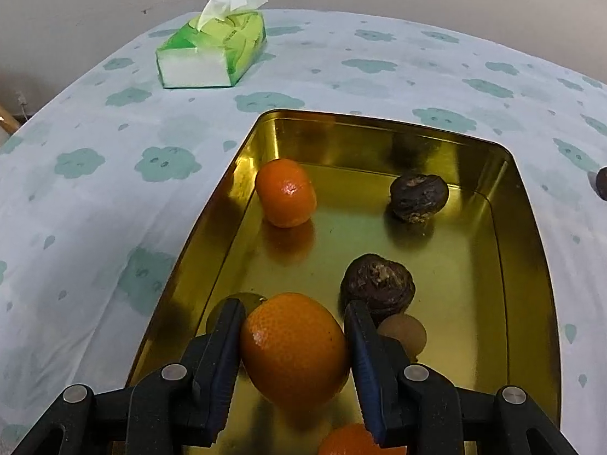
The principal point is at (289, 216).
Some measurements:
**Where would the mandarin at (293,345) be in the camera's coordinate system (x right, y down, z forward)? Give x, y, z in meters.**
[0.000, 0.037, 0.095]

